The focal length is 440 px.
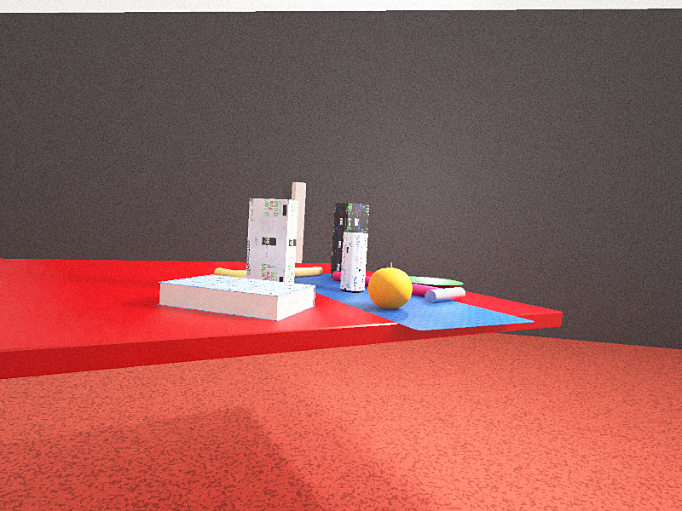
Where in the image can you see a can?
[354, 261]

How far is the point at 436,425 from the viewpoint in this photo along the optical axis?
173.0 centimetres

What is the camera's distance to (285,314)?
2.121 ft

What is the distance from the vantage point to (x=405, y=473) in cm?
137.5

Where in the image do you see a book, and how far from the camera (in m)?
(238, 296), 0.639 m

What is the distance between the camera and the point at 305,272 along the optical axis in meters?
1.152

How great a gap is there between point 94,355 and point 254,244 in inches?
16.71

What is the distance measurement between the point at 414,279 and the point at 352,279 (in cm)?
26.8

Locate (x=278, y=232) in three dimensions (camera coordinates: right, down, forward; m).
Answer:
(-0.120, -0.045, 0.832)

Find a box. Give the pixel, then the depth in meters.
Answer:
[272,239], 0.838 meters

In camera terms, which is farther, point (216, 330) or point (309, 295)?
point (309, 295)

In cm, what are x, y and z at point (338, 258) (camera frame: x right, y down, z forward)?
(-0.8, 0.8, 116.9)

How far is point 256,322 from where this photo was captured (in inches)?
23.74

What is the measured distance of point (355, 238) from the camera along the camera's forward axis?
92.4 centimetres

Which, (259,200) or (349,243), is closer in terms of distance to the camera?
(259,200)

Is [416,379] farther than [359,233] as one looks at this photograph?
Yes

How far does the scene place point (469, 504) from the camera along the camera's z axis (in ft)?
4.046

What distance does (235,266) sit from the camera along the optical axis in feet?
4.348

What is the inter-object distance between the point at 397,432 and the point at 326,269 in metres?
0.715

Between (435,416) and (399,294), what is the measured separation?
1.268 metres
